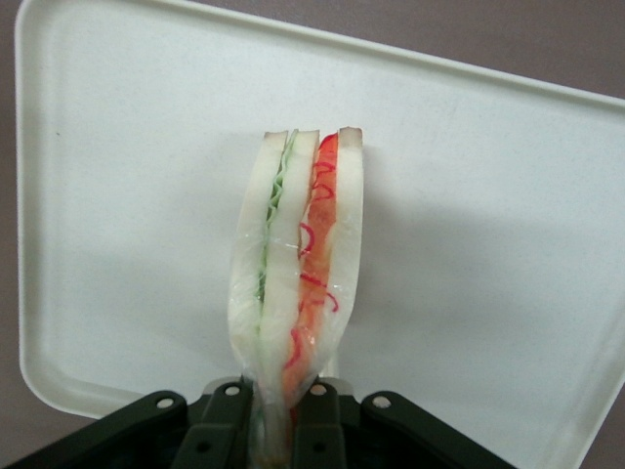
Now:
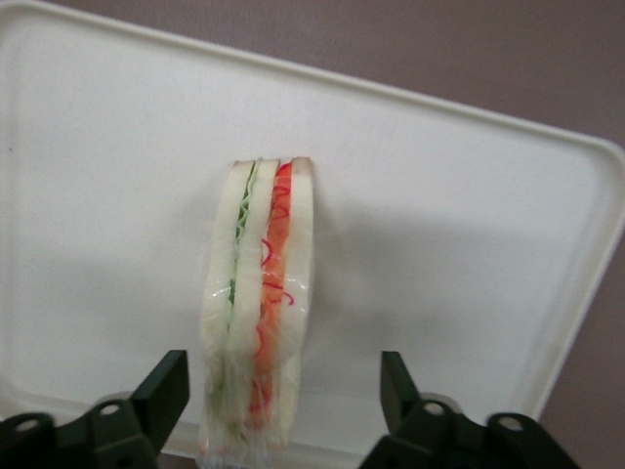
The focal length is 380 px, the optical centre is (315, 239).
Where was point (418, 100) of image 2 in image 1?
[483, 75]
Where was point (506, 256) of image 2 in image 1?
[574, 246]
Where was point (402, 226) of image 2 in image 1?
[461, 212]
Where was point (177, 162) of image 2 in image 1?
[224, 145]
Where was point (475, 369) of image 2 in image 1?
[534, 367]
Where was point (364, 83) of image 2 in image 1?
[425, 58]
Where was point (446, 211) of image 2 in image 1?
[509, 197]
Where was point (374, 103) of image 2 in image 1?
[435, 79]
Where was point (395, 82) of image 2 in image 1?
[459, 56]
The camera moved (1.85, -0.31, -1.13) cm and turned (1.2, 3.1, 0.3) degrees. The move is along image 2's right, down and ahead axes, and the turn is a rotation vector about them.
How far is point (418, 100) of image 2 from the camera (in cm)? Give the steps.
Same point in image 1: (483, 75)
Lens distortion: small
Corrected for the turn = (483, 75) rotated by (-1.2, -3.1, -0.3) degrees = (457, 87)
Shift in x = 457 - 418 = 39 px
Pixels from centre = 457 - 315 = 142 px
Depth = (focal length × move right - pixels from centre × move ahead) / shift = (380 × 1.85 - 142 × (-1.13)) / 39 = (703 - (-160.46)) / 39 = 863.46 / 39 = 22.1 cm
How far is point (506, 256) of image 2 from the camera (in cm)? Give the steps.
Same point in image 1: (574, 246)
Lens distortion: small
Corrected for the turn = (574, 246) rotated by (-1.2, -3.1, -0.3) degrees = (545, 252)
Shift in x = 545 - 506 = 39 px
Pixels from centre = 545 - 315 = 230 px
Depth = (focal length × move right - pixels from centre × move ahead) / shift = (380 × 1.85 - 230 × (-1.13)) / 39 = (703 - (-259.9)) / 39 = 962.9 / 39 = 24.7 cm
